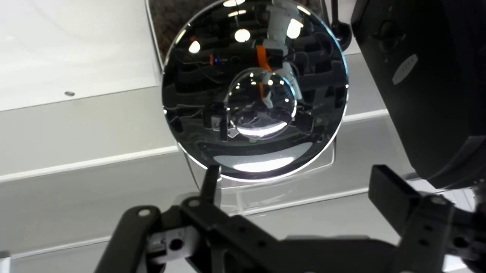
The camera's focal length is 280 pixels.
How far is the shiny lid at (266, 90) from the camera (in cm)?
18.3
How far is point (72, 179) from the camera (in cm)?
36.8
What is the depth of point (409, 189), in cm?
12.7
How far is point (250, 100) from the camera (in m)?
0.18
